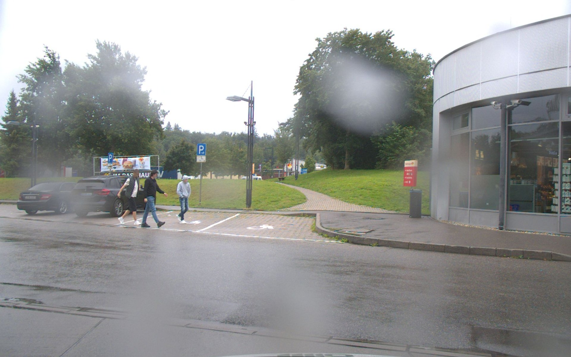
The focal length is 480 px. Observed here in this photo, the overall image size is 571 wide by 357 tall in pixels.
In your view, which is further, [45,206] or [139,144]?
[139,144]

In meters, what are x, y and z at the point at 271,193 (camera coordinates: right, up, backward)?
(-1.06, -0.95, -26.49)

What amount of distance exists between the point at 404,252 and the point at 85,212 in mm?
14386

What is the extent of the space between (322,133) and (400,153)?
11340 millimetres

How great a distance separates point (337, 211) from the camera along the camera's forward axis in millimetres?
20040

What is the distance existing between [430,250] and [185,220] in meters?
9.59

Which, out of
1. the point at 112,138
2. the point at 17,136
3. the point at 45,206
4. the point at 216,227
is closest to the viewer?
the point at 216,227

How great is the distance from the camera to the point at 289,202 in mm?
24339

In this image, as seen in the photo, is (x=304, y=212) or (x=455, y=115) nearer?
(x=455, y=115)

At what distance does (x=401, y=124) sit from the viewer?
45.8m

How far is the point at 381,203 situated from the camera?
83.7 ft

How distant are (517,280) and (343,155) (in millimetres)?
43322

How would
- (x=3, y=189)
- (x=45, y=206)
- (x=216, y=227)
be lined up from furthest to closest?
(x=3, y=189), (x=45, y=206), (x=216, y=227)

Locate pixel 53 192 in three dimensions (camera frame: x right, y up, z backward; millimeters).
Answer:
(-10448, -710, -21164)

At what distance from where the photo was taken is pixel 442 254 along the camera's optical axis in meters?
9.87

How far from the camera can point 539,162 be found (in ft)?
64.2

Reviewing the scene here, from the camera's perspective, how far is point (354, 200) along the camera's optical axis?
2449 centimetres

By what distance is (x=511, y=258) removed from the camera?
956cm

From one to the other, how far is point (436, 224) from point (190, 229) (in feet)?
25.4

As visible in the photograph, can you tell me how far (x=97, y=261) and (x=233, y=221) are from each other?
29.4 ft

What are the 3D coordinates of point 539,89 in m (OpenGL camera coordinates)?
(6.69, 2.21, -12.89)

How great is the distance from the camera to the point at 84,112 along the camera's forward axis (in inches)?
1932

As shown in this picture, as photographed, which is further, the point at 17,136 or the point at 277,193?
the point at 17,136
